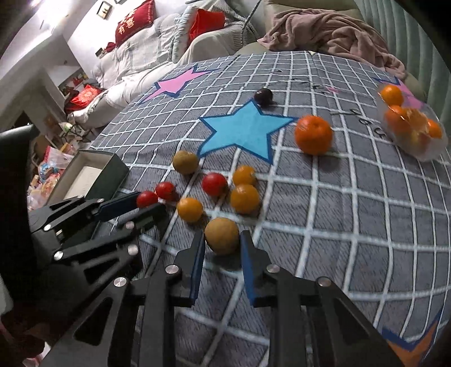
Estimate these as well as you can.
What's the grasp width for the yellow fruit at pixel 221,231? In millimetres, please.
23
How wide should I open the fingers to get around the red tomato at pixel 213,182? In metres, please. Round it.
0.02
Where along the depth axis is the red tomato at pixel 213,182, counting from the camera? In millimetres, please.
145
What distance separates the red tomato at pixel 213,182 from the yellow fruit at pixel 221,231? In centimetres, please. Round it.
5
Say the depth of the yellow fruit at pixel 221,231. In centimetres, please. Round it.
11
